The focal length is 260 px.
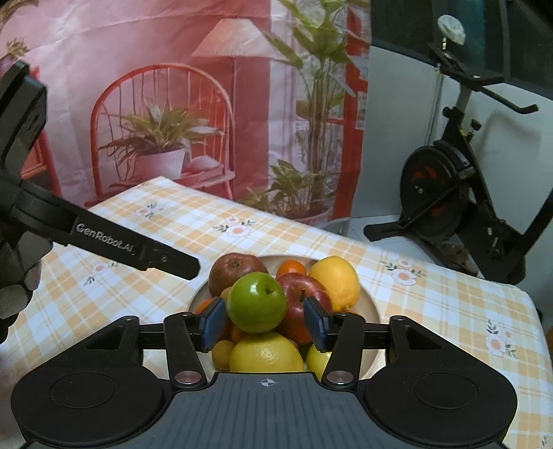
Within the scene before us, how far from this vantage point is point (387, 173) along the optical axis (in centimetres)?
132.1

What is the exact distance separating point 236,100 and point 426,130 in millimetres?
1190

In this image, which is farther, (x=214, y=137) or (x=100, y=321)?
(x=214, y=137)

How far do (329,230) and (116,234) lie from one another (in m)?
1.017

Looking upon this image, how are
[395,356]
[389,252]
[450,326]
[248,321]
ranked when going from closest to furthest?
[395,356] < [248,321] < [450,326] < [389,252]

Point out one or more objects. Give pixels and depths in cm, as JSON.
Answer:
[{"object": "glossy green apple", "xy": [256, 301], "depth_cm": 15.0}, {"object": "large yellow lemon", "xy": [266, 352], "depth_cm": 18.0}]

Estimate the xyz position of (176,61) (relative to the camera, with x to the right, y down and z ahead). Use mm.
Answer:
(-229, -466, 519)

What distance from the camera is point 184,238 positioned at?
40.3 cm

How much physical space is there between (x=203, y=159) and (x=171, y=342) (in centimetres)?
70.3

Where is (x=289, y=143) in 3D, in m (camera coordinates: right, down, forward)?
(0.076, -0.316, 0.784)

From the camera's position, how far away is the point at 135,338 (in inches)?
2.82

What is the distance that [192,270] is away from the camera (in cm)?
19.0

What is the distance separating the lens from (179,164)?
680mm

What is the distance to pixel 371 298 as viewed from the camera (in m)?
0.257

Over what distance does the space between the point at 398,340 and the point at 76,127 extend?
765mm

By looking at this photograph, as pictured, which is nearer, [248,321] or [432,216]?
[248,321]

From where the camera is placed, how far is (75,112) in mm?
471

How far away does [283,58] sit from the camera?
0.617 m
